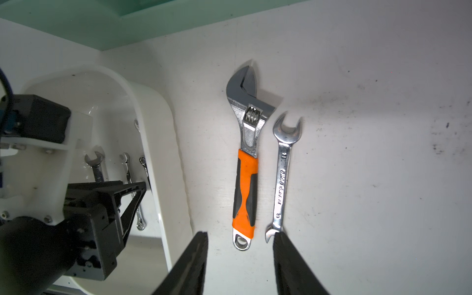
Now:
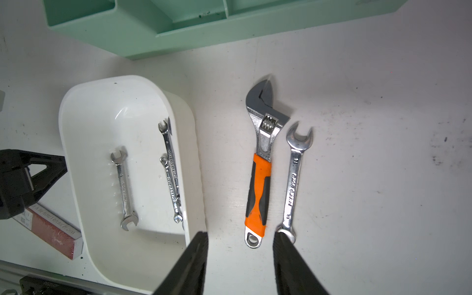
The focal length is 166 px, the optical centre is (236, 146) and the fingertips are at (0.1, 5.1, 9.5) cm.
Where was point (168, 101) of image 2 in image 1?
[135, 94]
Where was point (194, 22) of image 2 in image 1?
[162, 0]
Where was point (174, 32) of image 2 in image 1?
[140, 13]
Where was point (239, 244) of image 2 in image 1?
[228, 246]
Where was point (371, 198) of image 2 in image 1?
[366, 192]
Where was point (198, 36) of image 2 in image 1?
[168, 18]
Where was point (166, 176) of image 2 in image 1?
[147, 177]
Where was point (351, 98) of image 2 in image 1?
[343, 83]
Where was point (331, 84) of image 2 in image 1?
[320, 68]
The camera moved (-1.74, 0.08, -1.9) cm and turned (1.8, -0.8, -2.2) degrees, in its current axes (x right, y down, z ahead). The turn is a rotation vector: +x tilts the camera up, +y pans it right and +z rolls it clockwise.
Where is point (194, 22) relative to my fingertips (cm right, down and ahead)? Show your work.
In image 1: (162, 0)
Lens distortion: small
Corrected for the turn = (162, 0) rotated by (-1.8, 0.8, 2.2) degrees = (172, 7)
Disparity in x = 172 - 194 = -22 px
Pixels from centre = 172 - 236 = -64 px
Depth = (focal length · move right - pixels from centre · move ahead) / disparity = (166 · (-1.74) - (-64) · (-1.9)) / (-22) = (-288.84 - 121.6) / (-22) = -410.44 / (-22) = 18.7 cm
Right of the camera ≈ -4.8 cm
Down from the camera ≈ -13.1 cm
From the fingertips = (right, down, depth) - fingertips = (-4.8, -13.1, 18.7) - (0.1, 5.1, 9.5) = (-4.9, -18.2, 9.2) cm
If I closed now, would that point be between the fingertips? no
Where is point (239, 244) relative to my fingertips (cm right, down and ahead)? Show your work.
In image 1: (228, 246)
Lens distortion: small
Corrected for the turn = (228, 246) rotated by (-1.8, 0.8, 2.2) degrees = (226, 253)
Disparity in x = 226 - 239 = -13 px
Pixels from centre = 226 - 236 = -10 px
Depth = (focal length · move right - pixels from centre · move ahead) / disparity = (166 · (-1.74) - (-10) · (-1.9)) / (-13) = (-288.84 - 19) / (-13) = -307.84 / (-13) = 23.7 cm
Right of the camera ≈ 0.4 cm
Down from the camera ≈ 13.1 cm
From the fingertips = (right, down, depth) - fingertips = (0.4, 13.1, 23.7) - (0.1, 5.1, 9.5) = (0.3, 8.0, 14.2) cm
If I closed now, would that point be between the fingertips? no
